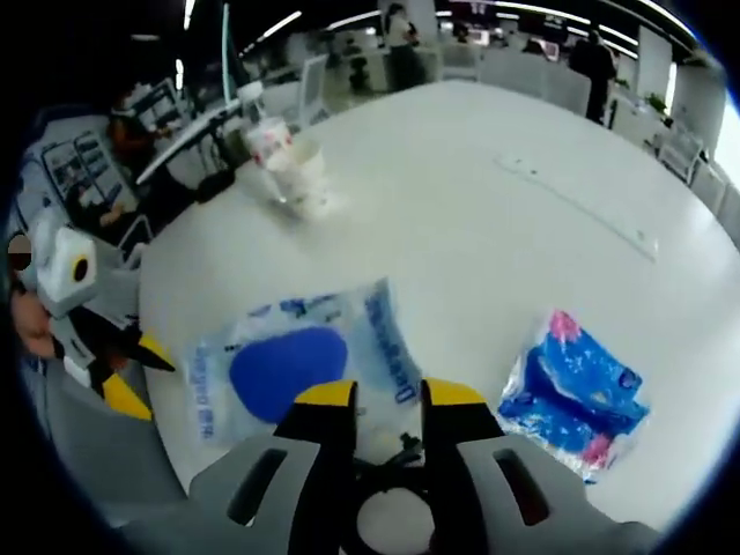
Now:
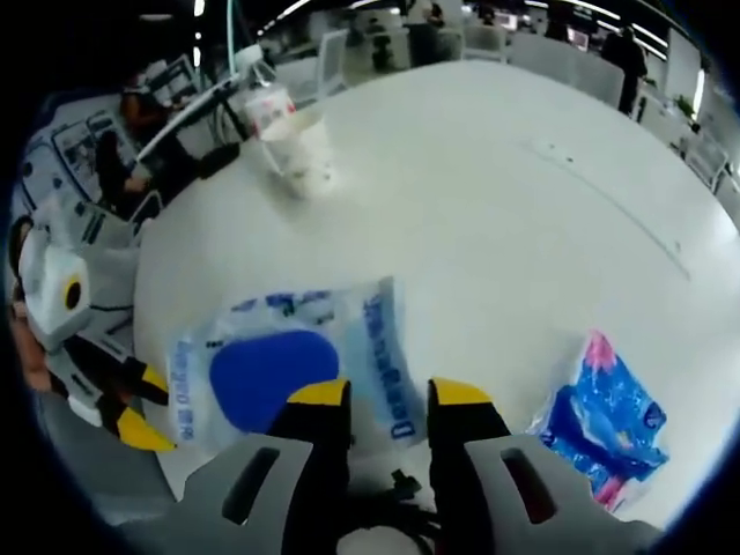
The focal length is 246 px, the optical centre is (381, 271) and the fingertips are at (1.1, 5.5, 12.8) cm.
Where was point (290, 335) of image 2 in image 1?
[303, 332]
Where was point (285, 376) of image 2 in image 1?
[300, 366]
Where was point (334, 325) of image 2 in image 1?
[341, 320]
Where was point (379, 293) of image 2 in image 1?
[377, 291]
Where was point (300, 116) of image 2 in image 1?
[298, 148]
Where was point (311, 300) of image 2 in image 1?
[319, 302]
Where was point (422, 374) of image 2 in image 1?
[418, 348]
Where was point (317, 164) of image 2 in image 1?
[315, 190]
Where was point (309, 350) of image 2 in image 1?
[320, 343]
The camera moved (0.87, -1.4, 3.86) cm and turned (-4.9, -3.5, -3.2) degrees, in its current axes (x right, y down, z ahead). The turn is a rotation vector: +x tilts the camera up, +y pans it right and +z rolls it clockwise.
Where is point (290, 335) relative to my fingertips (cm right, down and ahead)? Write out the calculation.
Same point in image 1: (303, 332)
Lens distortion: small
With the camera's turn undone = (303, 332) rotated by (4.9, 3.5, 3.2) degrees = (318, 305)
Shift in y = 305 - 335 = -30 px
Pixels from centre = 305 - 271 = 34 px
Depth = (focal length * move down - pixels from centre * move ahead) / shift = (246 * (-1.4) - 34 * 3.86) / (-30) = (-344.4 - 131.24) / (-30) = -475.64 / (-30) = 15.9 cm
Right of the camera ~ -6.3 cm
Down from the camera ~ 4.5 cm
From the fingertips = (right, down, depth) - fingertips = (-6.3, 4.5, 15.9) - (1.1, 5.5, 12.8) = (-7.4, -1.0, 3.1) cm
Between the fingers? no
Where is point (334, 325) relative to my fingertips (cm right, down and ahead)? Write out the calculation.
Same point in image 1: (341, 320)
Lens distortion: small
With the camera's turn undone = (341, 320) rotated by (4.9, 3.5, 3.2) degrees = (355, 296)
Shift in y = 296 - 325 = -29 px
Pixels from centre = 296 - 271 = 25 px
Depth = (focal length * move down - pixels from centre * move ahead) / shift = (246 * (-1.4) - 25 * 3.86) / (-29) = (-344.4 - 96.5) / (-29) = -440.9 / (-29) = 15.2 cm
Right of the camera ~ -3.0 cm
Down from the camera ~ 3.5 cm
From the fingertips = (right, down, depth) - fingertips = (-3.0, 3.5, 15.2) - (1.1, 5.5, 12.8) = (-4.1, -2.0, 2.4) cm
Between the fingers? no
